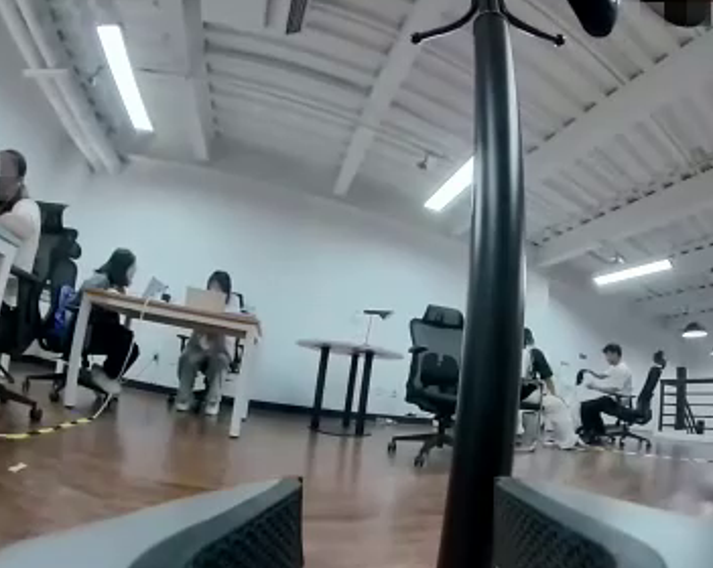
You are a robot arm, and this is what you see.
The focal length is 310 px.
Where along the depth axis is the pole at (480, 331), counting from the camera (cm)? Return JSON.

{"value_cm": 21.7}

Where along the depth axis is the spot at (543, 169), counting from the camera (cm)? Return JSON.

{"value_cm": 259.9}

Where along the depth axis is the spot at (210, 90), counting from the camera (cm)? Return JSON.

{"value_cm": 283.7}

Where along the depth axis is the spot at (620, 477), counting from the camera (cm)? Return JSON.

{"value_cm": 126.7}

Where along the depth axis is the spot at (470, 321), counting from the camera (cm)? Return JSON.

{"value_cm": 22.8}

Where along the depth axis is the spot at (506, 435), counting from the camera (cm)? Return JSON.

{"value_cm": 18.6}

